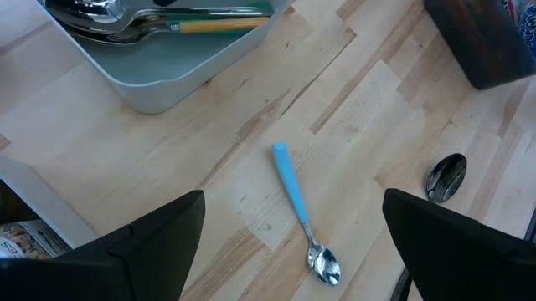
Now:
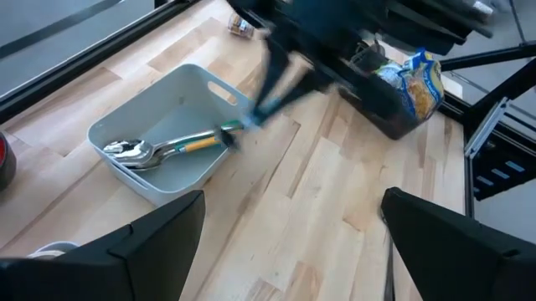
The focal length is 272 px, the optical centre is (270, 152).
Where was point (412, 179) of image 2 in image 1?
[482, 148]
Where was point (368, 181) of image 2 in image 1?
[424, 136]
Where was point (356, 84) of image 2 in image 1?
moved
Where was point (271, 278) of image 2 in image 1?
[261, 231]
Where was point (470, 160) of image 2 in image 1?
out of view
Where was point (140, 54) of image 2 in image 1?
out of view
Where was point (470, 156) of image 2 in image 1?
out of view
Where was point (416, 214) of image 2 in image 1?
on the gripper
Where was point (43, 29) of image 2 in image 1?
out of view
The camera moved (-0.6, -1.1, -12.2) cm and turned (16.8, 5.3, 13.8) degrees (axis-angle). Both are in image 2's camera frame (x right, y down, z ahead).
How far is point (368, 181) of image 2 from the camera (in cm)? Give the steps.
Match in image 1: (424, 136)
Lens distortion: small
With the camera's turn undone = (424, 136) rotated by (-16.8, -5.3, -13.8) degrees = (395, 183)
Disparity in x = 395 - 368 = 27 px
Pixels from centre = 395 - 270 = 125 px
Depth = (focal length × move right - pixels from centre × move ahead) / disparity = (272 × (-0.6) - 125 × (-12.2)) / 27 = (-163.2 - (-1525)) / 27 = 1361.8 / 27 = 50.4 cm
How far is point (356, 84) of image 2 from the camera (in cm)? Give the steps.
Match in image 1: it moved, so can't triangulate
Depth ≈ 23.3 cm
